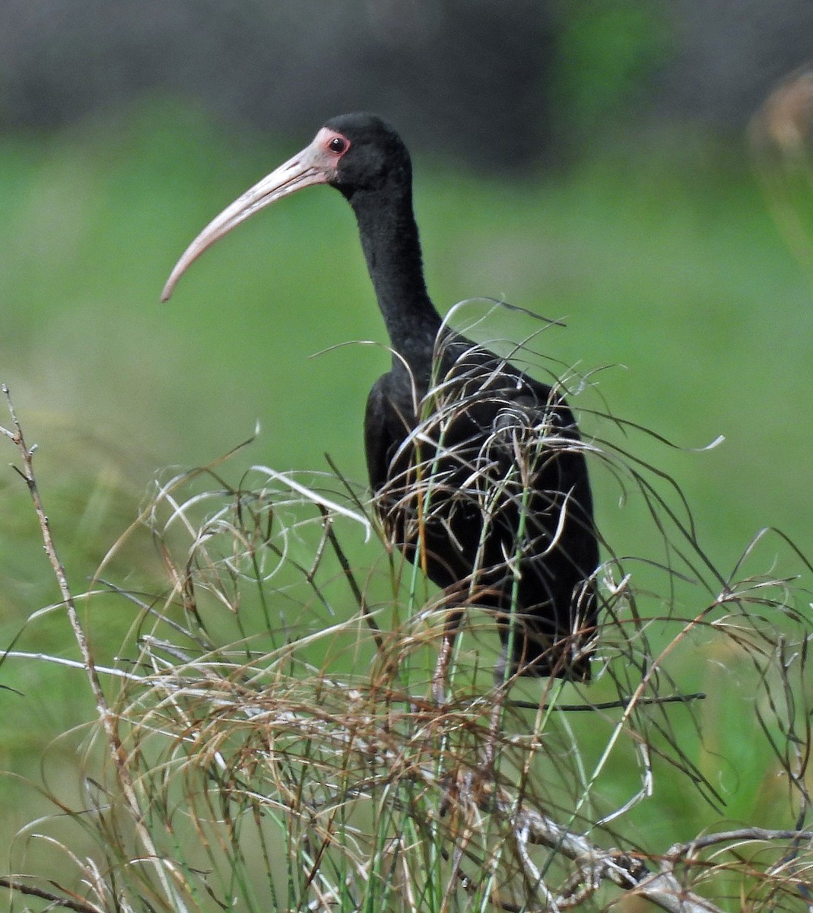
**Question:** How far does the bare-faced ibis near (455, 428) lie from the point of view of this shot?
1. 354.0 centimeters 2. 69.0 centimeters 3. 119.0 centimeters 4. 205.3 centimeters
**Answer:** 3

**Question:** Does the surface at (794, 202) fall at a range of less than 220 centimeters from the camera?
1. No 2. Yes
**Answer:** 2

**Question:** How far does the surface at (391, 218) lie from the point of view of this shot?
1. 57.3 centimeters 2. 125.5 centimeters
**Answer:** 2

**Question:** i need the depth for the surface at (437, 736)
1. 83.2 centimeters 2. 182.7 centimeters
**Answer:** 1

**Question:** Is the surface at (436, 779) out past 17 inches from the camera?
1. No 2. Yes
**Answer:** 2

